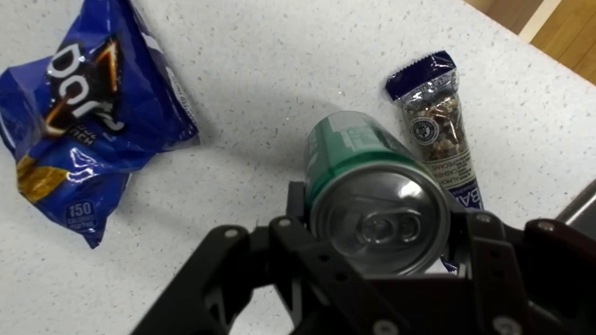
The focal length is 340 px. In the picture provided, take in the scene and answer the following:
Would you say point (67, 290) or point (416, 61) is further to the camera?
point (67, 290)

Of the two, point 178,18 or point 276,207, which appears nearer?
point 178,18

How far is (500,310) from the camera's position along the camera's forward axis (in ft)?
0.25

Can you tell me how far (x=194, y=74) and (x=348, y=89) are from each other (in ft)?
0.36

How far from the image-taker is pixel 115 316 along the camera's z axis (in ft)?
1.03

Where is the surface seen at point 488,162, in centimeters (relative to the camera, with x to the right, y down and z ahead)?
(14.5, -0.4, 26.4)

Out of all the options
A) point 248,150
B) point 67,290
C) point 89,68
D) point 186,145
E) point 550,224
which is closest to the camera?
point 550,224

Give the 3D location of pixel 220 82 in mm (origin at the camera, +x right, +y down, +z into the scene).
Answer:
(-58, -61, 245)

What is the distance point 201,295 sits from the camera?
0.09m

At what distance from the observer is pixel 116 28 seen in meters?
0.19

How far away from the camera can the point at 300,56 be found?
0.782ft

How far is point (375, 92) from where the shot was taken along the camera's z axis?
247 mm

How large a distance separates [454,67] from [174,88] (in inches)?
7.34

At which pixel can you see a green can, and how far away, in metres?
(372, 196), 0.138 metres

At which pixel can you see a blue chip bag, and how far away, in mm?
(93, 121), 198 mm

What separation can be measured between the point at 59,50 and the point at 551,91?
318 mm

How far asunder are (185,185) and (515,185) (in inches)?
10.29

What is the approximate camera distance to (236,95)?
0.815ft

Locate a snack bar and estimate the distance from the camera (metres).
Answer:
(445, 133), 0.241 metres

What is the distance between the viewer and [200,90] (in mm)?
248
